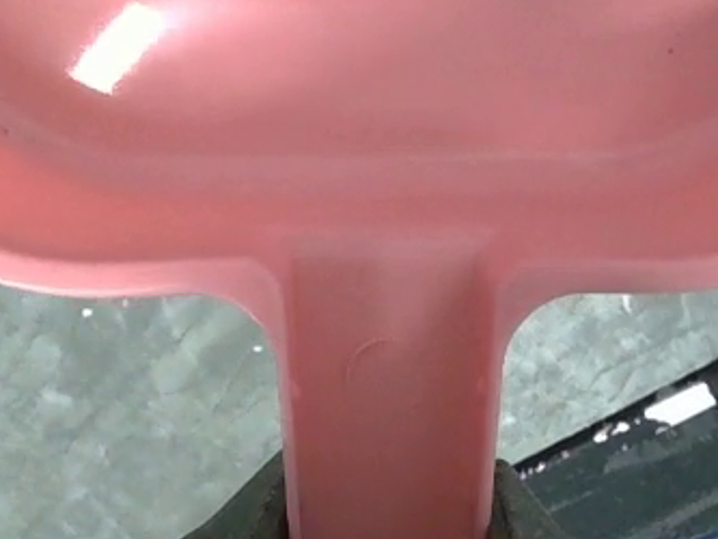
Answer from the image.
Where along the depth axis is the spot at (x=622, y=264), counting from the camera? approximately 106 mm
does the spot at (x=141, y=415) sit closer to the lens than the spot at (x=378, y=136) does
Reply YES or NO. NO
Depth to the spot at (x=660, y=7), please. approximately 122 mm
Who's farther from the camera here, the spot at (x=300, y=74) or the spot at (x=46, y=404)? the spot at (x=46, y=404)
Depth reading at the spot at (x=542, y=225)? approximately 113 mm
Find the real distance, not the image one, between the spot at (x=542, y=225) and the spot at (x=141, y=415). approximately 184 mm
